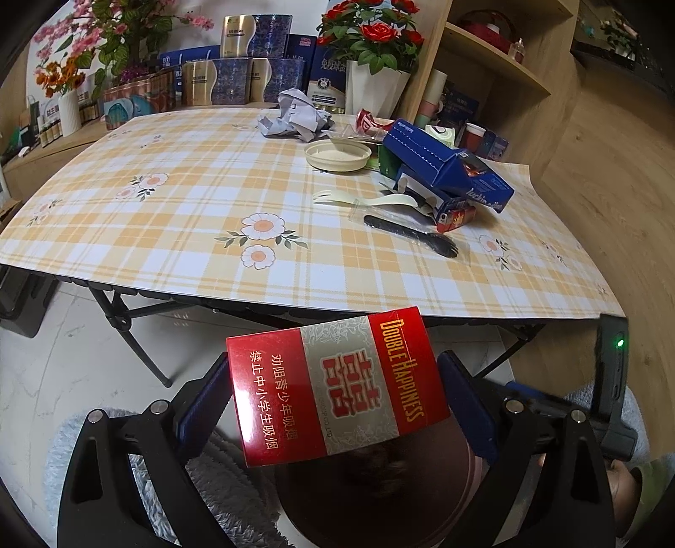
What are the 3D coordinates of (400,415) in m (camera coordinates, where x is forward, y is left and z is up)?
(0.089, -0.025, -0.053)

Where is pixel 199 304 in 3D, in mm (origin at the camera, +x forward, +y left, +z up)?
(163, 95, -17)

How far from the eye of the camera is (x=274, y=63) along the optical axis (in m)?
0.580

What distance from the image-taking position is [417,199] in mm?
282

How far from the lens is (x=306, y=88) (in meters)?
0.696

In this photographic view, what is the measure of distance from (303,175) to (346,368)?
258 mm

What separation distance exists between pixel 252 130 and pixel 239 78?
41.7cm

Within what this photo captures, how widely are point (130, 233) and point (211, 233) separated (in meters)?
0.084

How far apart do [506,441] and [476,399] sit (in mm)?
23

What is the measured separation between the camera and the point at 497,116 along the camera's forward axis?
27.28 inches

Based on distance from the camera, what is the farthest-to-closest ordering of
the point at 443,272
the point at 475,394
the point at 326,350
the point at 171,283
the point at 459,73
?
1. the point at 459,73
2. the point at 443,272
3. the point at 171,283
4. the point at 326,350
5. the point at 475,394

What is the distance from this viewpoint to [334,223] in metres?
0.239

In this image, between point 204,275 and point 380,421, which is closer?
point 380,421

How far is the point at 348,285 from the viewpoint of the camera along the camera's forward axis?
191 millimetres

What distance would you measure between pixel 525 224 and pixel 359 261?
14.57 inches

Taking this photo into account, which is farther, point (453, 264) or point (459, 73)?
point (459, 73)

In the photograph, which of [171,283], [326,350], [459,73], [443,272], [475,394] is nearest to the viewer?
[475,394]

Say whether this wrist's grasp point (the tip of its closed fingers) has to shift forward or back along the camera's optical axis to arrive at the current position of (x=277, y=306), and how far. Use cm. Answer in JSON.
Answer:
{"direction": "forward", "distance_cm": 3.8}

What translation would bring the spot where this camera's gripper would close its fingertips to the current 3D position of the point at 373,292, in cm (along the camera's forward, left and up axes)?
(6.1, -2.9, 2.6)

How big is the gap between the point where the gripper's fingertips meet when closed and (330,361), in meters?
0.033

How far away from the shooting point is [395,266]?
21.6 centimetres

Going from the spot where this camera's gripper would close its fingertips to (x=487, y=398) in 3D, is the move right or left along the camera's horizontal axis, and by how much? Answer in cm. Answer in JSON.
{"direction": "right", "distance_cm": 5.3}

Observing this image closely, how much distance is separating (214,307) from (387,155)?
0.906 feet

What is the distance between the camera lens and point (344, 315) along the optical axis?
179 millimetres

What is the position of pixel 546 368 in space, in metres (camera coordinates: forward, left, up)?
(0.585, -0.666, -0.280)

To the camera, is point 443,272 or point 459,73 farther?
point 459,73

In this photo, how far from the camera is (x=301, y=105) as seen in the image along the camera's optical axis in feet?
1.122
